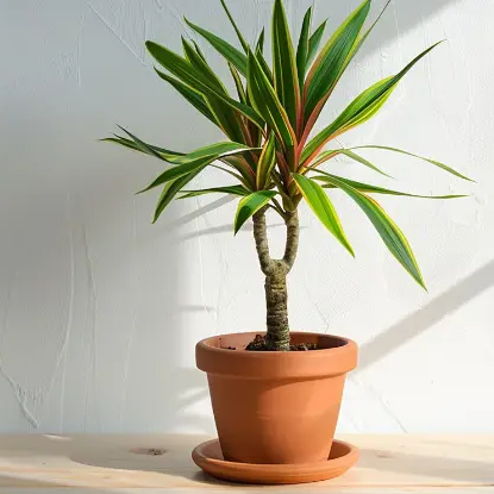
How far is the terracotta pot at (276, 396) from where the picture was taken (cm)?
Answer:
Approximately 131.9 cm.
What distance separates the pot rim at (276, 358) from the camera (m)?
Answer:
About 1.308 m from the camera.
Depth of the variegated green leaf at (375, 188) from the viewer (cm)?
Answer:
About 133.4 cm from the camera.
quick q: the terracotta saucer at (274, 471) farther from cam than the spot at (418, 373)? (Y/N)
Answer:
N
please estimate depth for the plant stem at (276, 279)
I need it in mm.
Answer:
The plant stem at (276, 279) sits about 1346 mm away.
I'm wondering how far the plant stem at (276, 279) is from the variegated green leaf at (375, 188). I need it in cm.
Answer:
Estimated: 13.0 cm.
